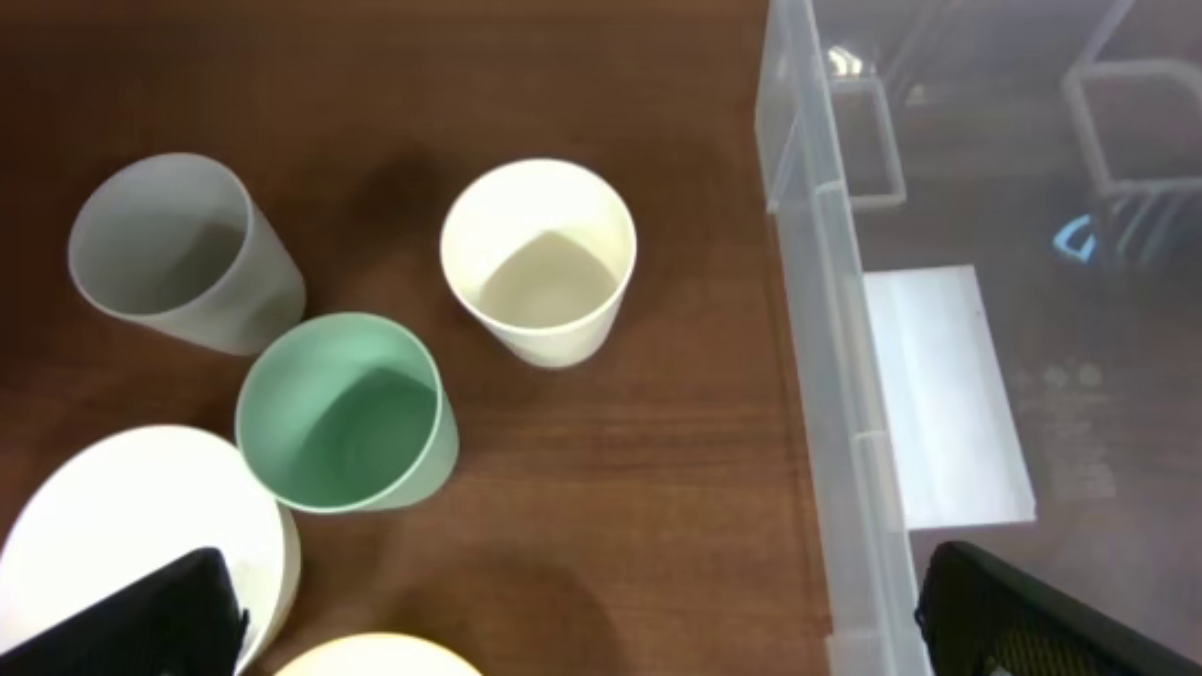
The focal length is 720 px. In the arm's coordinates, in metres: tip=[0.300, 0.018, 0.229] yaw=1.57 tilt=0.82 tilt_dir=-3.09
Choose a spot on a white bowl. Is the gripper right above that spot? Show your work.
White bowl: pixel (155, 495)
Going straight down, the gripper lands at: (617, 600)
Error right in the image ≈ -0.211 m
Error up in the image ≈ 0.043 m
Image right, in the arm's axes = (cos(yaw), sin(yaw)) = (cos(1.57), sin(1.57)) = (0.001, 1.000)
Image up, in the arm's axes = (-sin(yaw), cos(yaw)) = (-1.000, 0.001)
Move = error right * image right + error up * image up = -0.211 * (0.001, 1.000) + 0.043 * (-1.000, 0.001) = (-0.043, -0.211) m
Target = tip + move = (0.300, 0.018) + (-0.043, -0.211) = (0.257, -0.193) m
Distance to move = sqrt((-0.043)^2 + (-0.211)^2) = 0.215 m
Lined up (within 0.02 m)? 0.215 >= 0.02, so no
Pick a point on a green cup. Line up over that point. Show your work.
Green cup: pixel (348, 429)
Going straight down, the gripper lands at: (617, 600)
Error right in the image ≈ -0.127 m
Error up in the image ≈ 0.076 m
Image right, in the arm's axes = (cos(yaw), sin(yaw)) = (cos(1.57), sin(1.57)) = (0.001, 1.000)
Image up, in the arm's axes = (-sin(yaw), cos(yaw)) = (-1.000, 0.001)
Move = error right * image right + error up * image up = -0.127 * (0.001, 1.000) + 0.076 * (-1.000, 0.001) = (-0.076, -0.127) m
Target = tip + move = (0.300, 0.018) + (-0.076, -0.127) = (0.224, -0.109) m
Distance to move = sqrt((-0.076)^2 + (-0.127)^2) = 0.148 m
Lined up before the move (within 0.02 m)? 0.148 >= 0.02, so no
